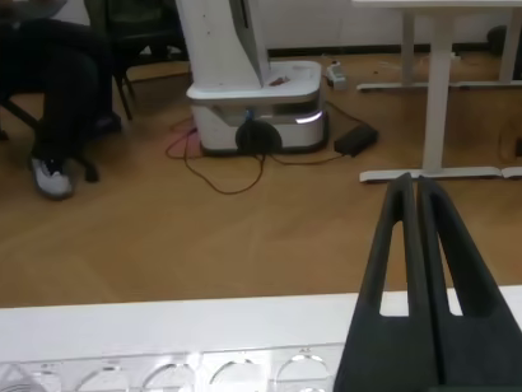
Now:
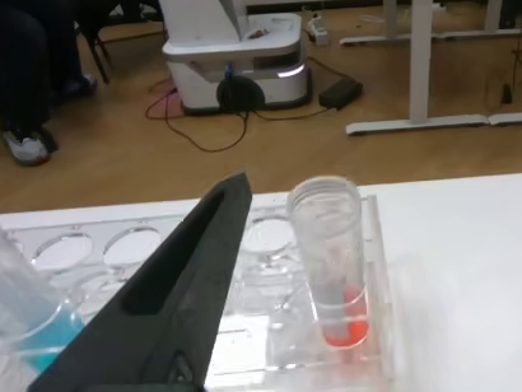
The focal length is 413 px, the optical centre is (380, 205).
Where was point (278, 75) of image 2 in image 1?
[296, 121]
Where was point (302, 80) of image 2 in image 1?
[319, 126]
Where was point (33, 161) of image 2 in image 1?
[58, 195]
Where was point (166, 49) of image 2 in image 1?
[190, 93]
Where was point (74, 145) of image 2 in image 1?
[98, 181]
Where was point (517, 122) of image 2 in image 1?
out of view
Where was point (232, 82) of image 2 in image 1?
[251, 126]
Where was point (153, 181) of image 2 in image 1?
[168, 222]
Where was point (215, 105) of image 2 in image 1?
[234, 147]
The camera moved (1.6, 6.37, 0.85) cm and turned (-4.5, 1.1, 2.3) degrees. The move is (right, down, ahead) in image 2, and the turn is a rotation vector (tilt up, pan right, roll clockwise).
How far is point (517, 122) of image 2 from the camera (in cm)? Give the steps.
Same point in image 1: out of view, so can't triangulate
Depth by eye ≈ 173.6 cm
